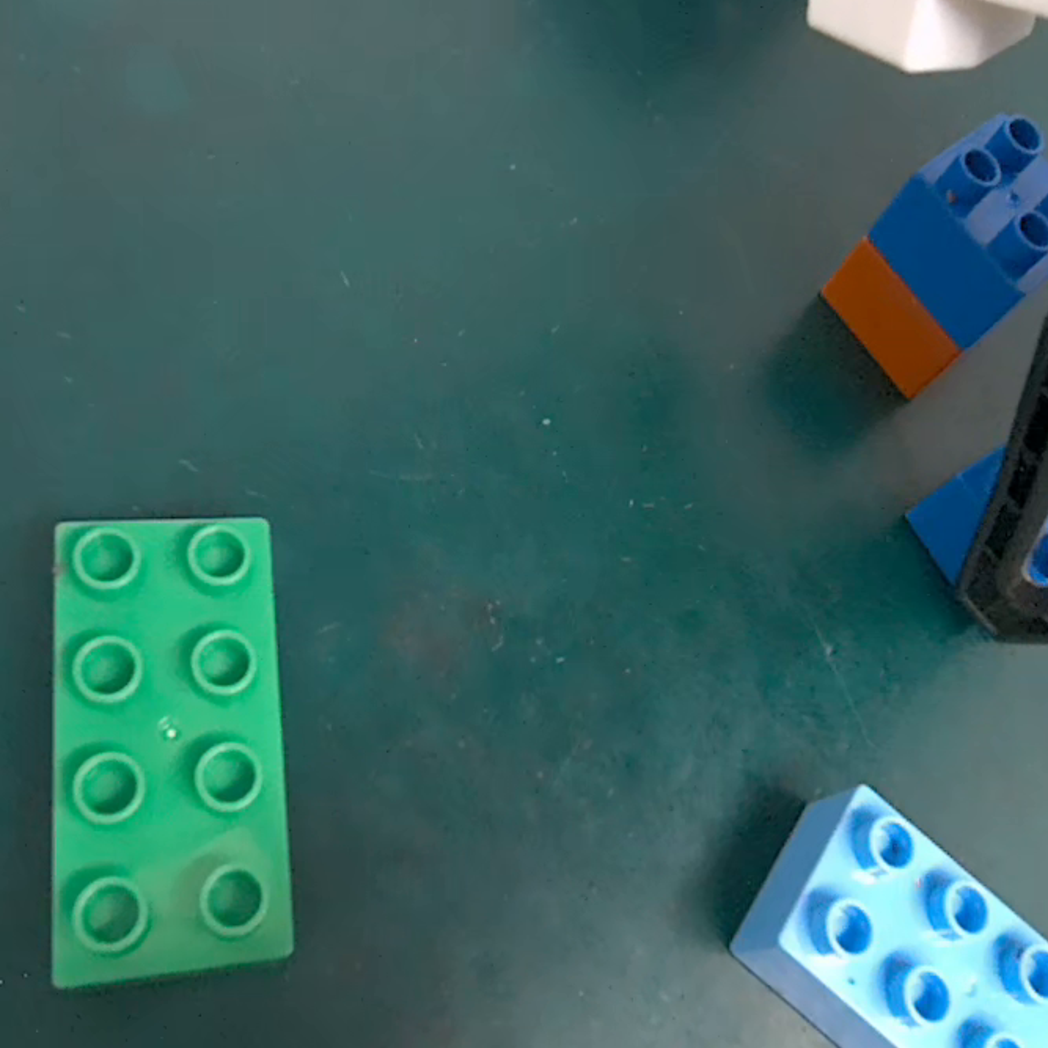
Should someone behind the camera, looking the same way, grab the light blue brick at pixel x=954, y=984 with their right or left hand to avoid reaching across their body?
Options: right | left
right
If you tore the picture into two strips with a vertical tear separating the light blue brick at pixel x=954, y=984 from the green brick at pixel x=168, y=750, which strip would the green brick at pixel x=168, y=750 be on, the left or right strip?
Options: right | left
left
